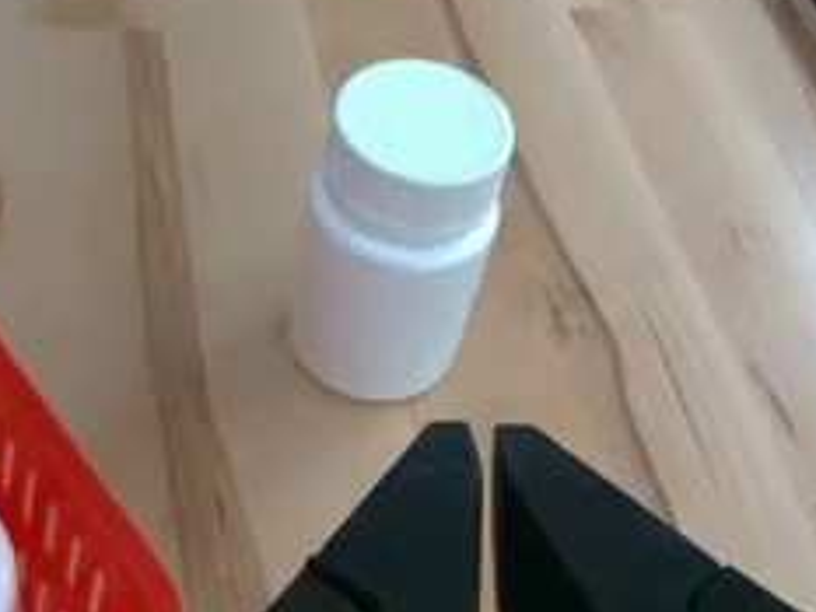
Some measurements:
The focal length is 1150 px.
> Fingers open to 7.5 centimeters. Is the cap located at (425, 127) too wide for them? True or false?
false
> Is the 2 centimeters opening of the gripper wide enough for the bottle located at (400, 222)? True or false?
false
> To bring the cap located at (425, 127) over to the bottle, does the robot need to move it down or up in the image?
down
